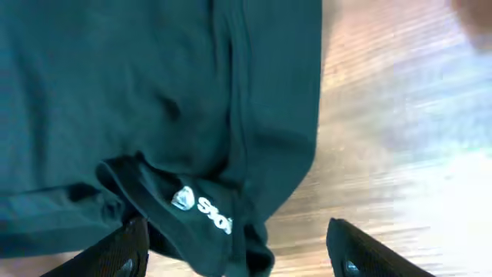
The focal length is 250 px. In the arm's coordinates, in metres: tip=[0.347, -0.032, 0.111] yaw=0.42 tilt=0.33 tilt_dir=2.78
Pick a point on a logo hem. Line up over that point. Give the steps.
Logo hem: pixel (201, 204)
Spot straight below the gripper: (277, 153)
Error right in the picture ≈ -0.059 m
Error up in the picture ≈ -0.043 m
Picture right, in the arm's axes = (cos(yaw), sin(yaw)) = (cos(0.42), sin(0.42)) = (0.913, 0.408)
Picture up, in the arm's axes = (-sin(yaw), cos(yaw)) = (-0.408, 0.913)
Move = error right × picture right + error up × picture up = -0.059 × (0.913, 0.408) + (-0.043) × (-0.408, 0.913) = (-0.036, -0.063) m
Goal = tip + move = (0.347, -0.032) + (-0.036, -0.063) = (0.311, -0.095) m
Distance to move = √((-0.036)² + (-0.063)²) = 0.073 m
Lined up already (within 0.02 m)? 0.073 ≥ 0.02, so no
